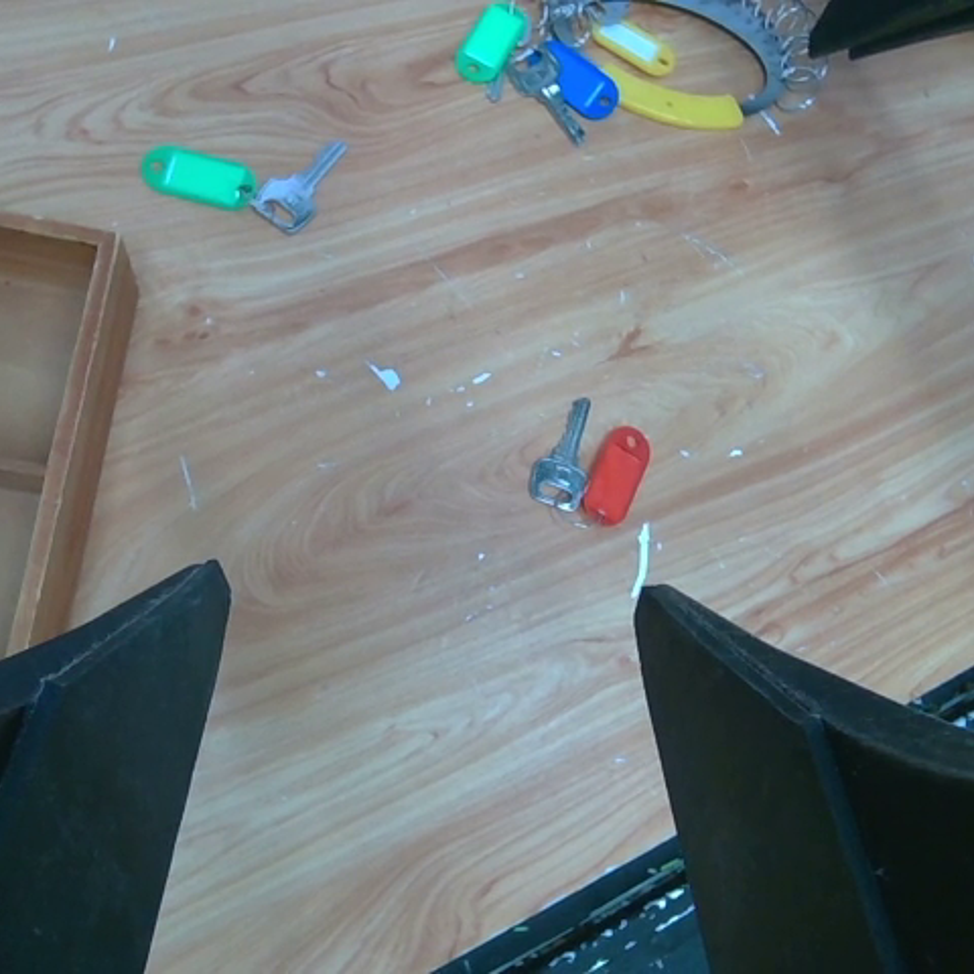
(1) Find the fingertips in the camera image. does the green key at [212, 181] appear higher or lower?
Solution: Higher
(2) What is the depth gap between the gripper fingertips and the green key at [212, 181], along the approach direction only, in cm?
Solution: 23.7
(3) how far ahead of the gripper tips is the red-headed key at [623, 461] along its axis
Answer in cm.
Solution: 15.7
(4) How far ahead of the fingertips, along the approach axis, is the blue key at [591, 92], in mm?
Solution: 316
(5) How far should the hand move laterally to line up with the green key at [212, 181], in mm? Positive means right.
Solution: -98
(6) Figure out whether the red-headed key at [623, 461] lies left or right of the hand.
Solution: right
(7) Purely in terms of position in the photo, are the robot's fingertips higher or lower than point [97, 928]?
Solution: Higher
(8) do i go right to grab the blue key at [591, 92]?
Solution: Yes
